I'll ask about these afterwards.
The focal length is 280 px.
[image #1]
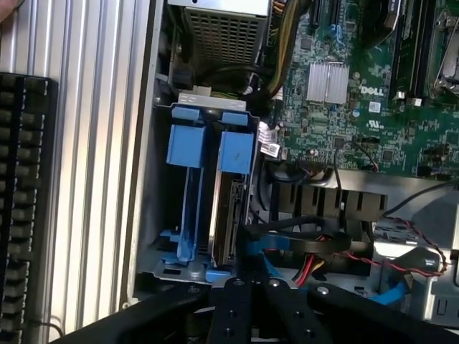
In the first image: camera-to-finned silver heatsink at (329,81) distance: 12 in.
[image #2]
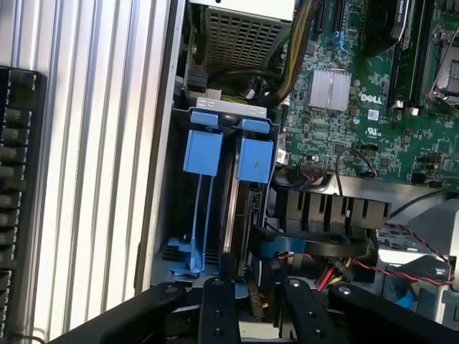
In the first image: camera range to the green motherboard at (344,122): 13 in.
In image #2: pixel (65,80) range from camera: 13 in.
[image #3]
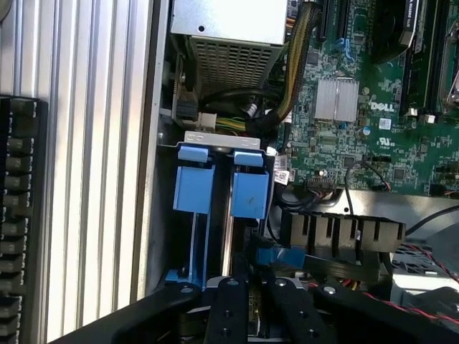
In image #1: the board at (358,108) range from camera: 13 in.
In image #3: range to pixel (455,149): 12 in.
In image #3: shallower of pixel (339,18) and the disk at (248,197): The disk at (248,197).
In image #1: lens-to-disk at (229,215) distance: 8 in.
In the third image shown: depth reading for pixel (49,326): 13 in.
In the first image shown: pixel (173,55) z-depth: 8 in.
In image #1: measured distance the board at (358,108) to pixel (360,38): 3 in.
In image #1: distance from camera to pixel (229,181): 8 in.
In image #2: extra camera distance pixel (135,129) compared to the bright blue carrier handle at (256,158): 6 in.
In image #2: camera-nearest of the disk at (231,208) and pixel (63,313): The disk at (231,208).
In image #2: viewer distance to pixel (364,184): 14 in.
